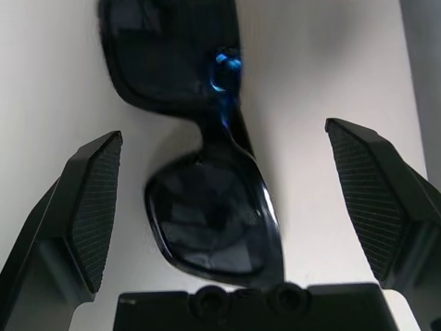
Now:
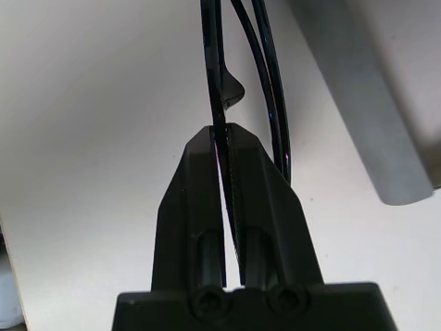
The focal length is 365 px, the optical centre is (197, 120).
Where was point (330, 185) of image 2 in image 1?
hidden
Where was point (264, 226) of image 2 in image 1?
on the gripper
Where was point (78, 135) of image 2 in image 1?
hidden
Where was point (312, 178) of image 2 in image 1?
hidden
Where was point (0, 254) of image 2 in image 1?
out of view
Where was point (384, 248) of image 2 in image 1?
out of view
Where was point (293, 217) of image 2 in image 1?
on the gripper
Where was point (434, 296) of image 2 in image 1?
out of view
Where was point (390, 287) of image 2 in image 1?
out of view
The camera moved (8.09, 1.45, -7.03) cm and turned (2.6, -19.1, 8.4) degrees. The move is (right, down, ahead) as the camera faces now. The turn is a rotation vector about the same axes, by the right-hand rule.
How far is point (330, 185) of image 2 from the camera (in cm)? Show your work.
Match in image 1: hidden, so can't triangulate
Estimated depth ≈ 18.6 cm
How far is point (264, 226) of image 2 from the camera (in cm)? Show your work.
Match in image 1: it moves with the camera, so can't triangulate
Estimated depth ≈ 8.5 cm
